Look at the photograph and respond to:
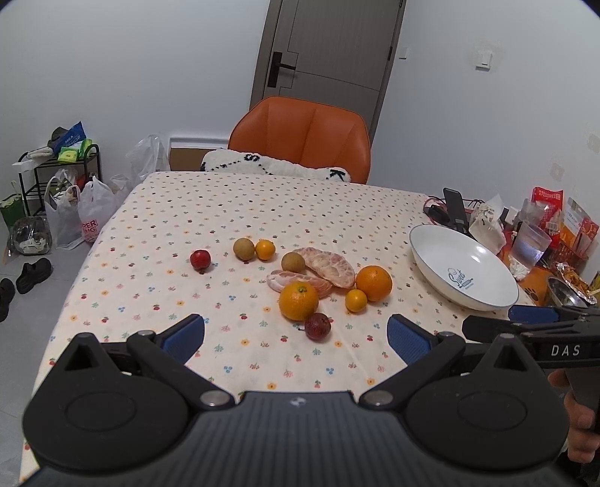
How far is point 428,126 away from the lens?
129.0 cm

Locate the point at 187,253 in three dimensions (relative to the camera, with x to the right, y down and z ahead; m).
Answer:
(-0.136, 0.003, 0.326)

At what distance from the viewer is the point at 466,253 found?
1.424ft

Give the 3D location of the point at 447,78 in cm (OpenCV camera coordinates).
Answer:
(77.3, -89.2, 108.5)

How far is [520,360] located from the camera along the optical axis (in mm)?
64

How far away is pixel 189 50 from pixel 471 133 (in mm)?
1584

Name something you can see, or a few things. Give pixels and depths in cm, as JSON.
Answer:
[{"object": "brighter red fruit", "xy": [200, 259], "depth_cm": 29.7}, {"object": "orange chair", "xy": [300, 136], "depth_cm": 90.5}, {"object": "dark red fruit", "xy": [318, 326], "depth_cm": 24.9}, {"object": "floral-print tablecloth", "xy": [240, 209], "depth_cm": 44.4}]

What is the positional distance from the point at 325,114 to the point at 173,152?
3.518ft

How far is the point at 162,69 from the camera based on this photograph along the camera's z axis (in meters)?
1.26

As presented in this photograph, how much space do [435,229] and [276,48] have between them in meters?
1.53

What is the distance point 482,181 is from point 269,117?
91.2 centimetres

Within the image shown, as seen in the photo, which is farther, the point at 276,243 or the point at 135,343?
the point at 276,243

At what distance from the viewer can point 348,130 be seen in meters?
0.85

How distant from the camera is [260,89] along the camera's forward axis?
1.49 meters

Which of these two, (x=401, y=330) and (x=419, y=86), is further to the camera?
(x=419, y=86)

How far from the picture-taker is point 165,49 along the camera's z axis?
3.904 ft

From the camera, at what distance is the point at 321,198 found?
21.34 inches

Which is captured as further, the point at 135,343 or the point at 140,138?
the point at 140,138
